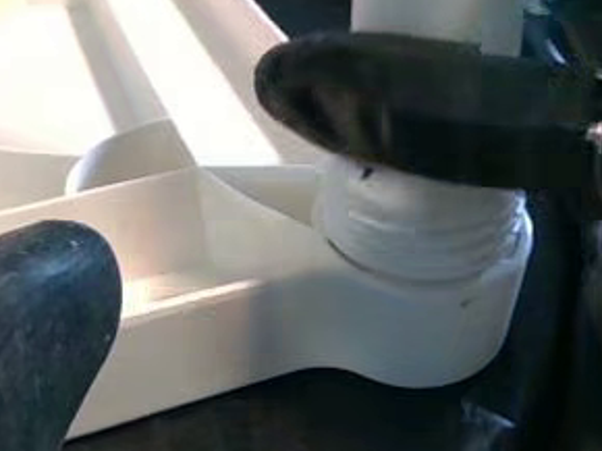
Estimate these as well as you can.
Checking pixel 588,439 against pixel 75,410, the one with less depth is pixel 75,410.
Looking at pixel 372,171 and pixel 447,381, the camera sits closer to pixel 372,171.
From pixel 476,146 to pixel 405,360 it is 6.6 cm.
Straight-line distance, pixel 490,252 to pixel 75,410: 11.8 cm.
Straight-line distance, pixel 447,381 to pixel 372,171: 5.9 cm.
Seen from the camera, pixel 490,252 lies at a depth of 18.8 cm.
